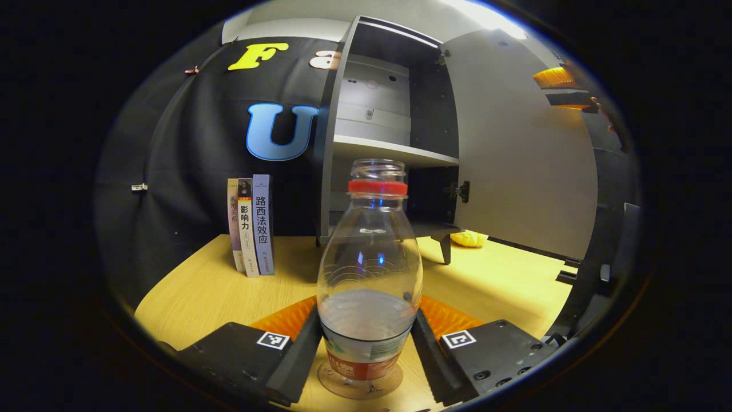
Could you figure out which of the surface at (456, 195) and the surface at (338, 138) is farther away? surface at (456, 195)
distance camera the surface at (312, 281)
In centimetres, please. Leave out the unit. 38.4
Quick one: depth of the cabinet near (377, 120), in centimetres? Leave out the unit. 62.4
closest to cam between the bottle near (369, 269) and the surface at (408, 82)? bottle near (369, 269)
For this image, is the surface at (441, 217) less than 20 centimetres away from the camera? no
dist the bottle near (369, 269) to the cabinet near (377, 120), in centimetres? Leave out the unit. 68.5
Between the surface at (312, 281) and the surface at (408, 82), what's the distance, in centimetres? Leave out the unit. 96.8
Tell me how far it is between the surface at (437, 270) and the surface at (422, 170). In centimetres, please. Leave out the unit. 37.7
